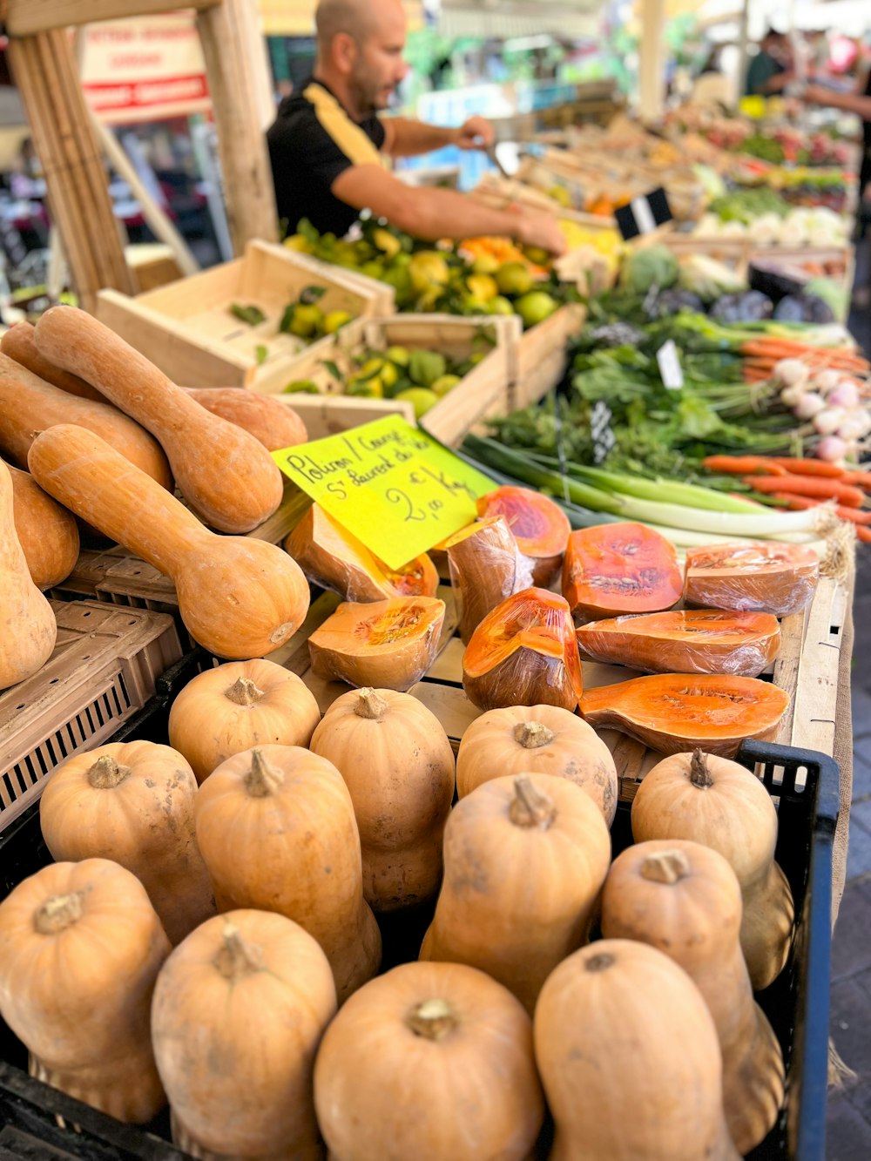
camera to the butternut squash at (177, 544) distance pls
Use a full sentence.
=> The camera is separated from the butternut squash at (177, 544) by 92.9 cm.
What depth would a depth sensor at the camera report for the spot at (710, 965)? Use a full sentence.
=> In this image, the depth of the spot at (710, 965) is roughly 68.8 cm.
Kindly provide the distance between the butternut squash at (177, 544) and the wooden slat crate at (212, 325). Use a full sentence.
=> A straight line from the butternut squash at (177, 544) to the wooden slat crate at (212, 325) would be 84.7 cm long.
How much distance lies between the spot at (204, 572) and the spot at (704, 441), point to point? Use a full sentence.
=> The 3D distance between the spot at (204, 572) and the spot at (704, 441) comes to 92.9 cm.
